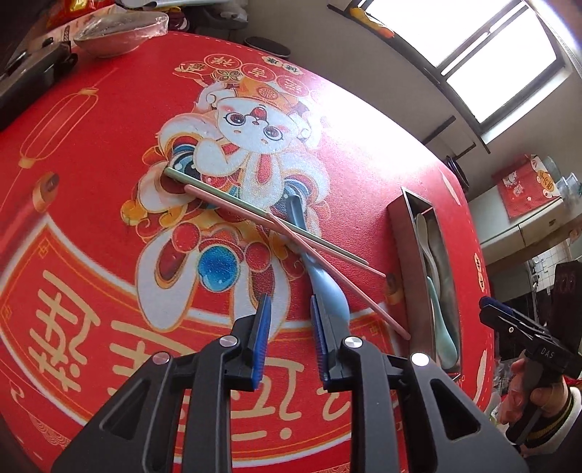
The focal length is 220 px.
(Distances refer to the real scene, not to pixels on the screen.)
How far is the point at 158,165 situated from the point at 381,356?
0.231 meters

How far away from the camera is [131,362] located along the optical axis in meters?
0.116

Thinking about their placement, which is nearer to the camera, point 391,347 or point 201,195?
point 201,195

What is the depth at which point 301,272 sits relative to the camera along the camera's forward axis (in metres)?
0.210

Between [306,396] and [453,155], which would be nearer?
[306,396]

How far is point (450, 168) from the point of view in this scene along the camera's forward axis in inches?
42.22

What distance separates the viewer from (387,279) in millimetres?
260

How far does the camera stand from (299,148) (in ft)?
0.917

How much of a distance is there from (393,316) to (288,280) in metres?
0.144

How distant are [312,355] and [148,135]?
27.9cm

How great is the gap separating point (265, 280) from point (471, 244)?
0.603 metres

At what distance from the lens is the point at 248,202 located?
21.4 centimetres

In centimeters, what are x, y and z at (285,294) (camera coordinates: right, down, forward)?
(-0.3, 4.6, 19.4)

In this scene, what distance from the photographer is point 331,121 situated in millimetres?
353

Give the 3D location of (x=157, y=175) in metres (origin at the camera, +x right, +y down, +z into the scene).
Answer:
(-0.125, -0.063, 0.180)

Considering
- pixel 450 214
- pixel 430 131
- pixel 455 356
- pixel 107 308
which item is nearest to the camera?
pixel 107 308

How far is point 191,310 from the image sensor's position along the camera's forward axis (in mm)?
155

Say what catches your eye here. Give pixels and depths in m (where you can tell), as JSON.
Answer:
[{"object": "tall window", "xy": [498, 66]}, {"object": "red printed bench cloth", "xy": [382, 120], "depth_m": 0.480}]
